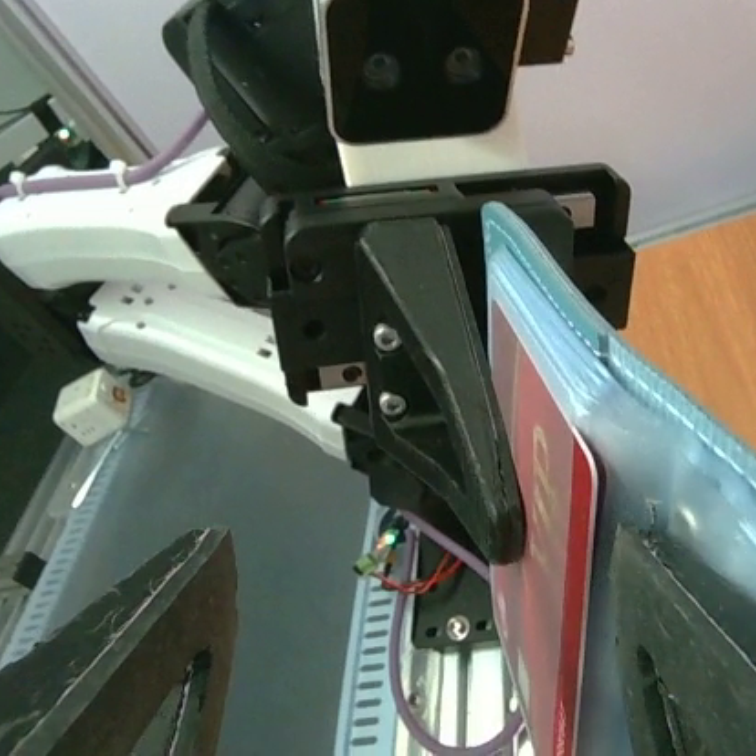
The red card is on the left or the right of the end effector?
right
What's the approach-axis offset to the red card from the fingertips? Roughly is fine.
roughly 2 centimeters
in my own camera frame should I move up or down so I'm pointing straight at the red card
down
